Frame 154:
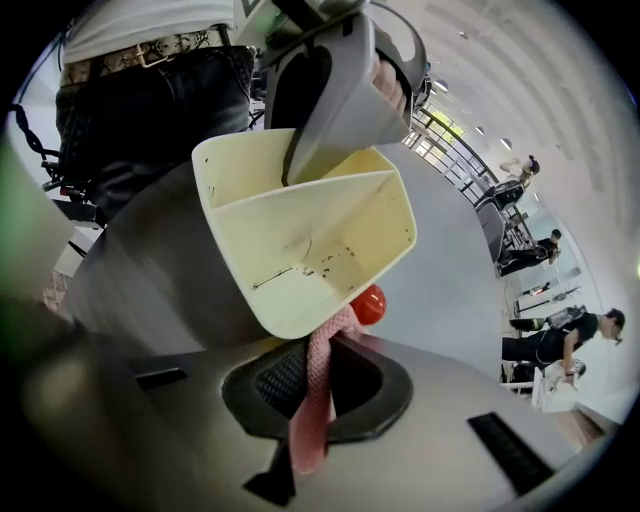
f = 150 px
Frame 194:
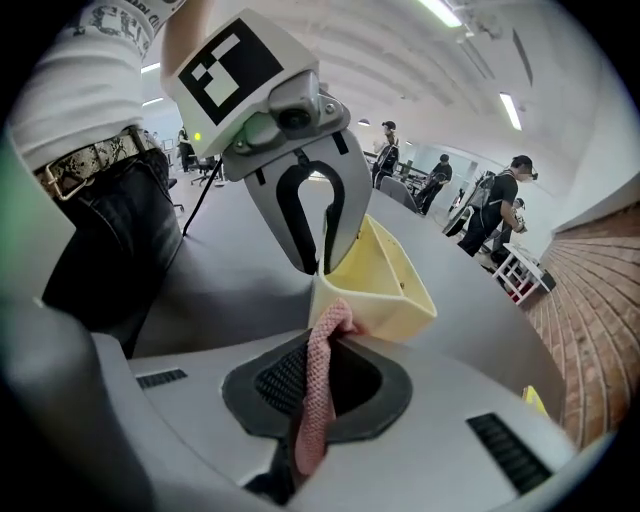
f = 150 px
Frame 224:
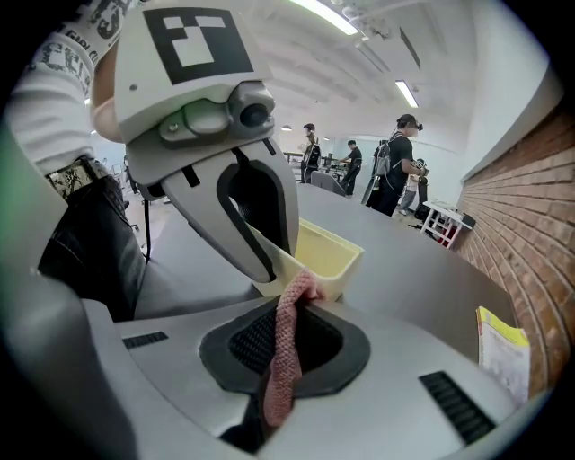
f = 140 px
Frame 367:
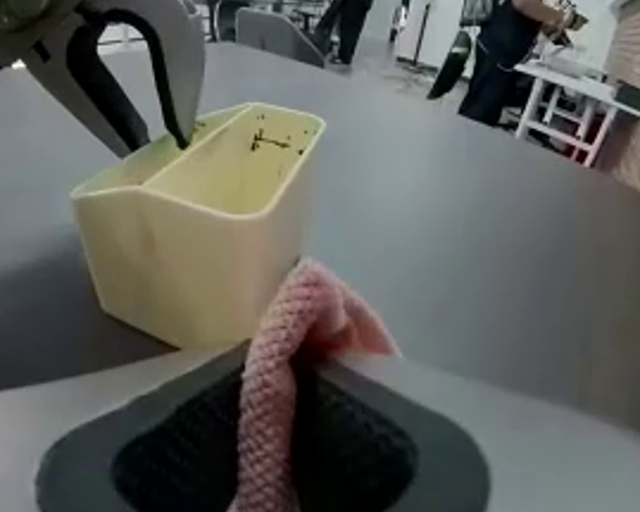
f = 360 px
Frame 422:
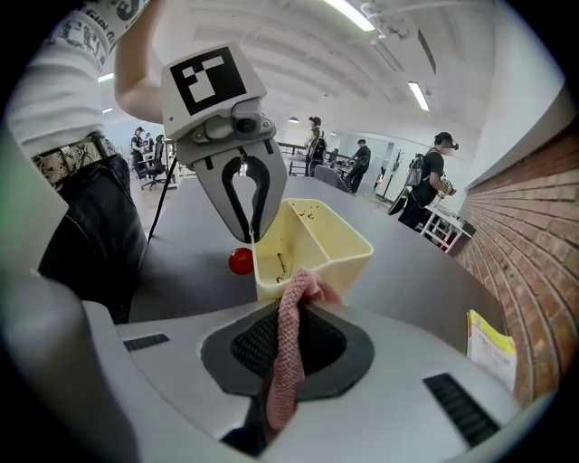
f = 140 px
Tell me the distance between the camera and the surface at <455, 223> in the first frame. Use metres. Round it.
0.34 m
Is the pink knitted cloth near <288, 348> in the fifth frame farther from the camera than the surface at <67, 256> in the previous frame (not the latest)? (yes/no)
no
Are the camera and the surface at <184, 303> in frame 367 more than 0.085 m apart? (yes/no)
yes
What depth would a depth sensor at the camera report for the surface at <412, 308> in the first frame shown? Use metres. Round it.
0.18 m
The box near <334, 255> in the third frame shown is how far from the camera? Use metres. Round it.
0.17 m
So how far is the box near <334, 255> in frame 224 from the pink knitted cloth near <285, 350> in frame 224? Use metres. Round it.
0.13 m
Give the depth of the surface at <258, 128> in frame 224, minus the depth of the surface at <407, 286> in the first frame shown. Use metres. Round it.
-0.09 m
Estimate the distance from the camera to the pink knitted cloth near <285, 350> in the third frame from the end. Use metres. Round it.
0.06 m
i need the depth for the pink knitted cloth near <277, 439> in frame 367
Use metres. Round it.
0.09 m
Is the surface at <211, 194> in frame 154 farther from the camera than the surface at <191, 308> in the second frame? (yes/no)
no
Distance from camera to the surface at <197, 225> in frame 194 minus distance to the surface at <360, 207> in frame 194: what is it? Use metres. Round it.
0.17 m
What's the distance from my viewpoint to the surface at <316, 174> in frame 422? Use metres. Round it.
1.38 m
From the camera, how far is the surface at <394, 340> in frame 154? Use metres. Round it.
0.15 m
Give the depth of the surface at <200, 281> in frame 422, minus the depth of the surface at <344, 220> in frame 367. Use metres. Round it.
-0.15 m
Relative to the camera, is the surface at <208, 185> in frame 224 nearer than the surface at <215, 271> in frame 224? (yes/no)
yes
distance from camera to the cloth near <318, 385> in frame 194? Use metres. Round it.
0.07 m
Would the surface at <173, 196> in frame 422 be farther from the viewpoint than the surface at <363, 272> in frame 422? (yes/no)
yes
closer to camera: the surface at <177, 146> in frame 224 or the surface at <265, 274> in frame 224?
the surface at <177, 146> in frame 224
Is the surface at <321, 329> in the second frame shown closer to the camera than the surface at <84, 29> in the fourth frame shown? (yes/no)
yes
